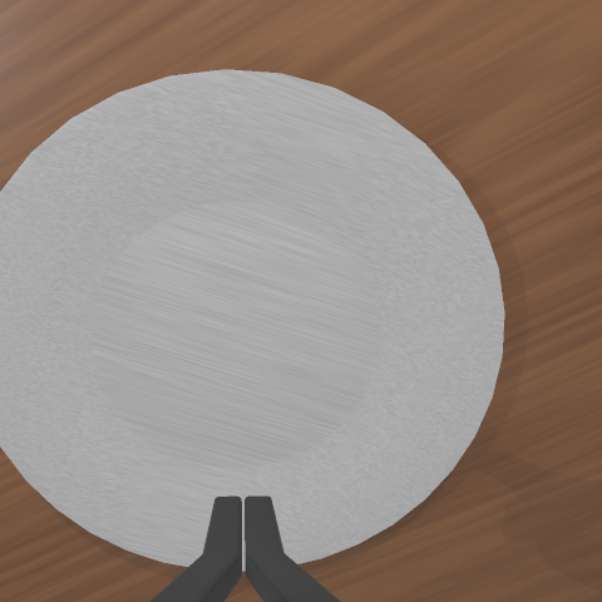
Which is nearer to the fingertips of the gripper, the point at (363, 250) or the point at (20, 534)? The point at (363, 250)
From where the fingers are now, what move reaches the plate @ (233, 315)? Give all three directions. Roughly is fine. 0 cm left, 2 cm up, 13 cm forward
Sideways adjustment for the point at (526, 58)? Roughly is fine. 13 cm right
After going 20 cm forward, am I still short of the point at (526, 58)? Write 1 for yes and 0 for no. 0
